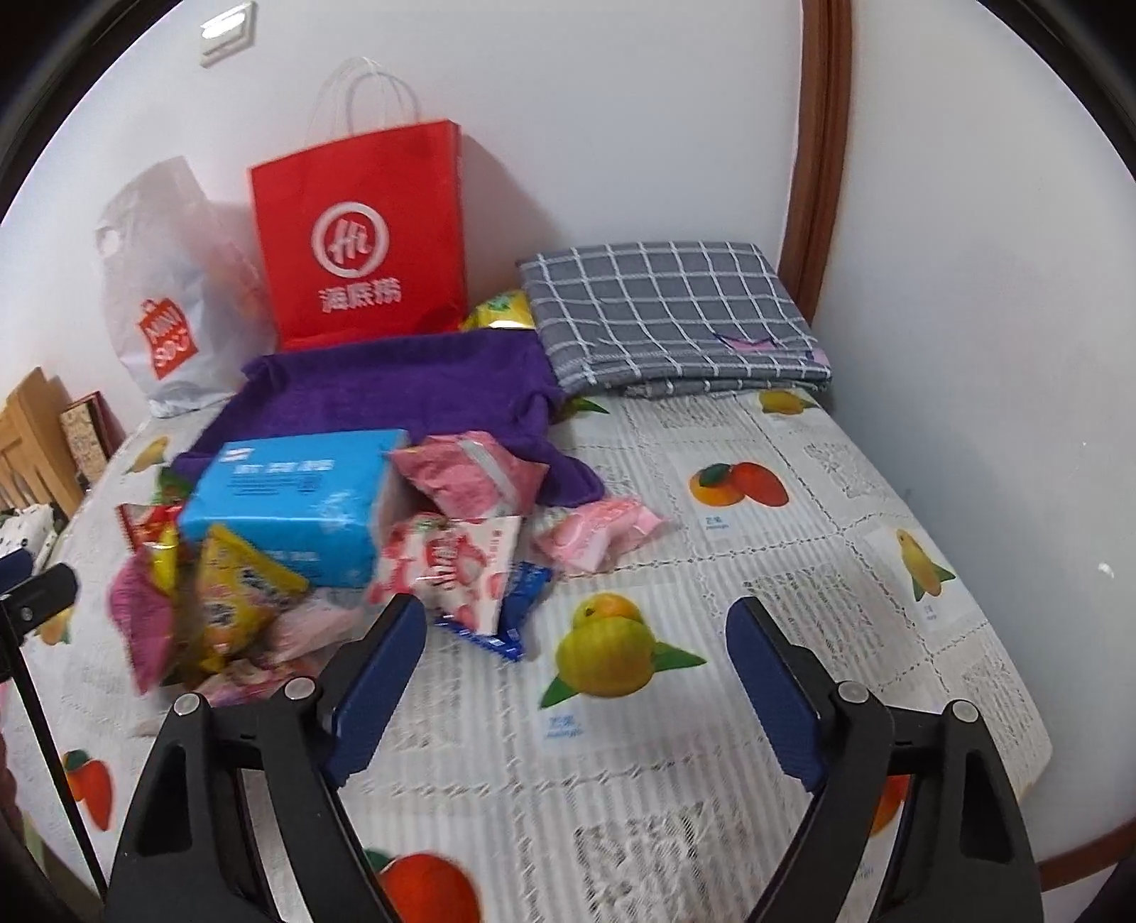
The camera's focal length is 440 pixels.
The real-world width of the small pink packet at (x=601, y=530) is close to 38 mm.
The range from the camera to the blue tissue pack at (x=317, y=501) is 211 mm.
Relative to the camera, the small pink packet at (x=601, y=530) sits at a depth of 250 mm.
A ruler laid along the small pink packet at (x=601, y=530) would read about 61 mm.
